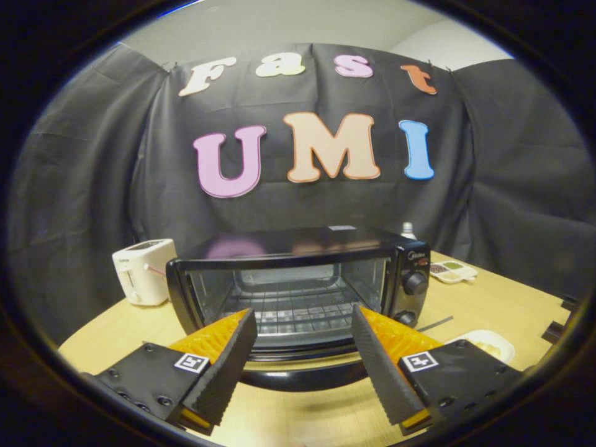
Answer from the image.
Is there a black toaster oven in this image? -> Yes.
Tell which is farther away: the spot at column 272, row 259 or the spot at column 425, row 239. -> spot at column 425, row 239
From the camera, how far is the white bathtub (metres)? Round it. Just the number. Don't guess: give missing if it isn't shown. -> missing
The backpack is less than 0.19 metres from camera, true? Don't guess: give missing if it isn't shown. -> missing
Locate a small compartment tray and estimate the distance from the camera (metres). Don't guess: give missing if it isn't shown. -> column 453, row 270, 0.46 metres
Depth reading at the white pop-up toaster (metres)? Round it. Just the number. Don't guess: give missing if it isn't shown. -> 0.37
